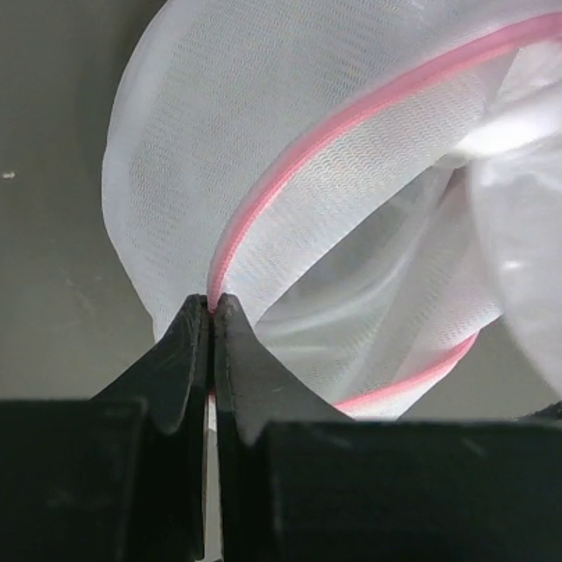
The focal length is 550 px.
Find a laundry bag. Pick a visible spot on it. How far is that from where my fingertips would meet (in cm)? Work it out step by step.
Where the fingertips would meet: pixel (212, 308), depth ≈ 14.9 cm
Laundry bag: pixel (317, 92), depth ≈ 14.8 cm
Ahead = object depth - fingertip depth = 14.8 - 14.9 = -0.1 cm
Right of the fingertips ≈ 2.9 cm
Down from the fingertips ≈ -5.9 cm
Distance = √(ahead² + right² + down²) = √((-0.1)² + 2.9² + (-5.9)²) = 6.6 cm
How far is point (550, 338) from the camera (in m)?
0.196
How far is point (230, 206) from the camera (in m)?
0.155
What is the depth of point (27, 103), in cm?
19.1
